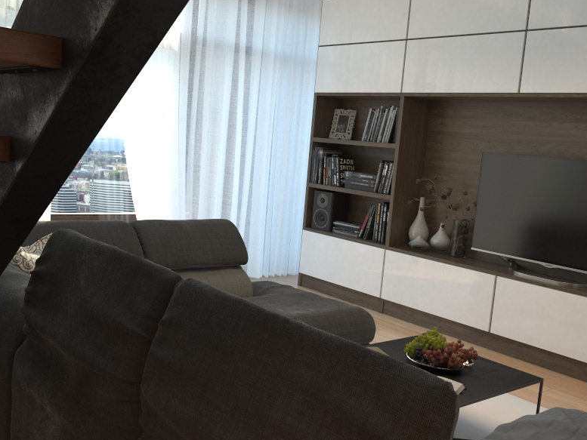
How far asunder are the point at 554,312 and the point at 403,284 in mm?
1221

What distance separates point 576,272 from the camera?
4263mm

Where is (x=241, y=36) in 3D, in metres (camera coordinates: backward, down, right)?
(-5.62, -1.53, -0.43)

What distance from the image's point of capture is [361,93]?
533 cm

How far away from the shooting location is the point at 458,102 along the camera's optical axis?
498 cm

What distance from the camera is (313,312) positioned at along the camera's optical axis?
337cm

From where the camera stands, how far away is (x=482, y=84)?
443 cm

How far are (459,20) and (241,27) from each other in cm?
190

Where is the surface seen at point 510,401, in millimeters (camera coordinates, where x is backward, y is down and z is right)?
(-3452, 952, 1134)

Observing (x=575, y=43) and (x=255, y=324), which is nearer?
(x=255, y=324)

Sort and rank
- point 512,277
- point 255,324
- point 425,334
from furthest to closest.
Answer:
point 512,277 → point 425,334 → point 255,324

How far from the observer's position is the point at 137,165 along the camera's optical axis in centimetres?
504

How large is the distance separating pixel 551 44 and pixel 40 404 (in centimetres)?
361

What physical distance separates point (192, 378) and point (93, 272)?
493mm

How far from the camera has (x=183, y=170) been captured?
5.38 meters

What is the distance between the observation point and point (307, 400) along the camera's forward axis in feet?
3.00

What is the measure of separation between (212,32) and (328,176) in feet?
4.91

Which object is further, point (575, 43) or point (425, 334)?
point (575, 43)

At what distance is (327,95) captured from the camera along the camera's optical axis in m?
5.64

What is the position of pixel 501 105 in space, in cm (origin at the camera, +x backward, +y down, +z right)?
(-469, -81, 147)

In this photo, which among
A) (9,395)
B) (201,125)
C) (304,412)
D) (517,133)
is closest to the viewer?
(304,412)

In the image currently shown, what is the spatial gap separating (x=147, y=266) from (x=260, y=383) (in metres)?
0.46
